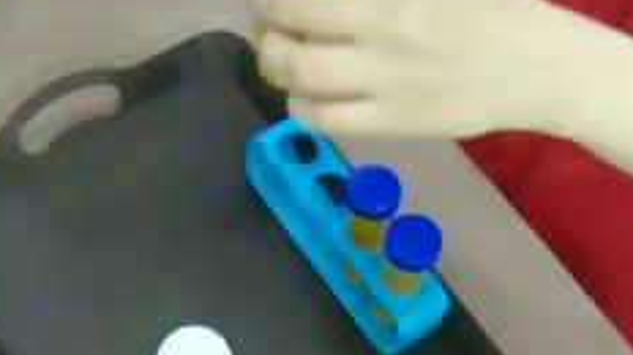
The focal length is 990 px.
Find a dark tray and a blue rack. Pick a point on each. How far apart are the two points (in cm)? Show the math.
Dark tray: at (88, 244), depth ≈ 67.7 cm
Blue rack: at (296, 167), depth ≈ 65.0 cm
Offset across the image ≈ 15.3 cm
Depth offset = 67.7 - 65.0 = 2.7 cm
Distance = √(offset across the image² + depth offset²) = √(15.3² + 2.7²) = 15.5 cm
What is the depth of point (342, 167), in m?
0.651
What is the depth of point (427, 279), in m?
0.619
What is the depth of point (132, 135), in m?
0.719
